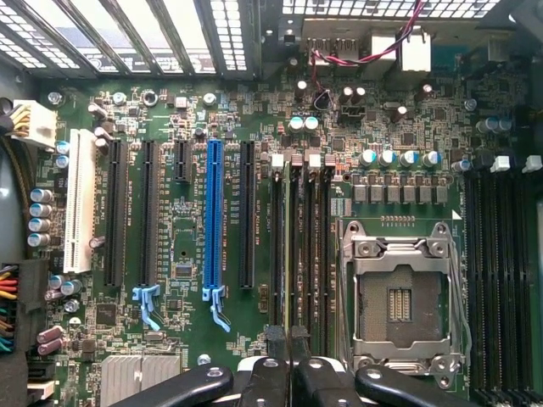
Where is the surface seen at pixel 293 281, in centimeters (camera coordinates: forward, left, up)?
(20.7, -1.4, -4.6)

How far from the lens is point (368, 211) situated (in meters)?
0.213

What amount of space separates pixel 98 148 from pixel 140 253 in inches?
2.75

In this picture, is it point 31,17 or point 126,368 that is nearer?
point 31,17

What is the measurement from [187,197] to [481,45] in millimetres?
206

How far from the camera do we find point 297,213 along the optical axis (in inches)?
8.27

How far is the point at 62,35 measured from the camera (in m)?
0.171

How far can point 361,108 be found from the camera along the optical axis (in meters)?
0.207

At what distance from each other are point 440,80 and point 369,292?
0.147 m

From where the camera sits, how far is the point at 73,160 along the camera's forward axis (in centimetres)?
19.9

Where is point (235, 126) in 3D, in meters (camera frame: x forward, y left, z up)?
(0.216, 0.023, 0.052)

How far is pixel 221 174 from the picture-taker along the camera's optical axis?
20.9cm

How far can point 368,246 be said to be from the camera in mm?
207

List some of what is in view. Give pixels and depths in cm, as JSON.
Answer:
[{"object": "motherboard", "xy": [179, 126], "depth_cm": 21.6}, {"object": "CPU socket", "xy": [399, 298], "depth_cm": 20.7}]

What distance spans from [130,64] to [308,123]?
0.115 meters

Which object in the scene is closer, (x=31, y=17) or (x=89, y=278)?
(x=31, y=17)

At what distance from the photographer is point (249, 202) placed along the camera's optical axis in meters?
0.205
